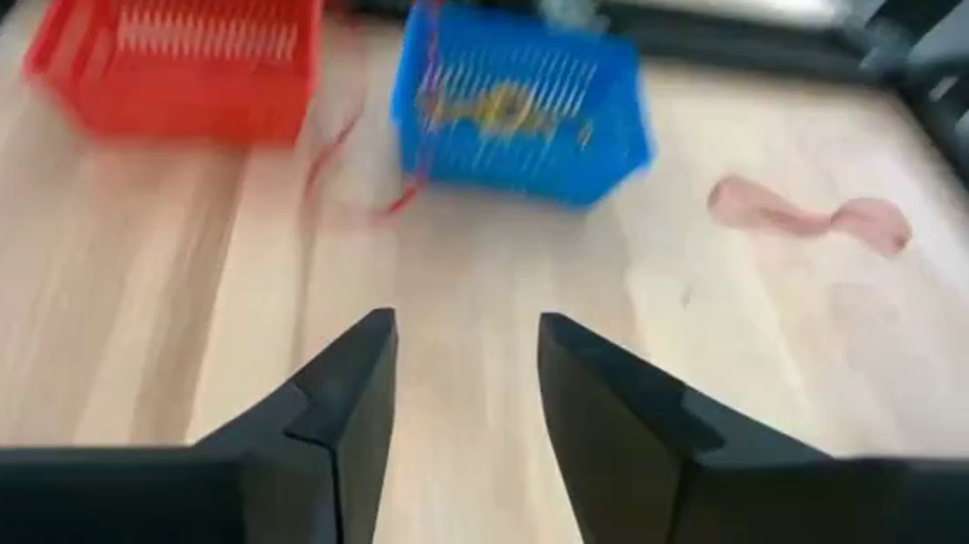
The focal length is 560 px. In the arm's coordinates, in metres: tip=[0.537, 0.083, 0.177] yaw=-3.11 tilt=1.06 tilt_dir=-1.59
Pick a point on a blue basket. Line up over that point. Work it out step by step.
Blue basket: pixel (522, 120)
Where the gripper would land: (405, 535)
Gap right in the picture: about 0.074 m
Gap up in the picture: about 0.260 m
Picture right, in the arm's axes = (cos(yaw), sin(yaw)) = (cos(-3.11), sin(-3.11)) = (-1.000, -0.032)
Picture up, in the arm's axes = (-sin(yaw), cos(yaw)) = (0.032, -1.000)
Move = gap right * picture right + gap up * picture up = 0.074 * (-1.000, -0.032) + 0.260 * (0.032, -1.000) = (-0.066, -0.262) m
Target = tip + move = (0.537, 0.083) + (-0.066, -0.262) = (0.471, -0.179) m
Length of the move = sqrt((-0.066)^2 + (-0.262)^2) = 0.270 m
Lined up before the move (within 0.02 m)? 0.270 >= 0.02, so no
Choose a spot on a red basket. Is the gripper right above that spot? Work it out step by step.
Red basket: pixel (177, 50)
Where the gripper would land: (405, 535)
Gap right in the picture: about -0.169 m
Gap up in the picture: about 0.290 m
Picture right, in the arm's axes = (cos(yaw), sin(yaw)) = (cos(-3.11), sin(-3.11)) = (-1.000, -0.032)
Picture up, in the arm's axes = (-sin(yaw), cos(yaw)) = (0.032, -1.000)
Move = gap right * picture right + gap up * picture up = -0.169 * (-1.000, -0.032) + 0.290 * (0.032, -1.000) = (0.178, -0.285) m
Target = tip + move = (0.537, 0.083) + (0.178, -0.285) = (0.715, -0.202) m
Length of the move = sqrt(0.178^2 + (-0.285)^2) = 0.336 m
Lined up (within 0.02 m)? 0.336 >= 0.02, so no
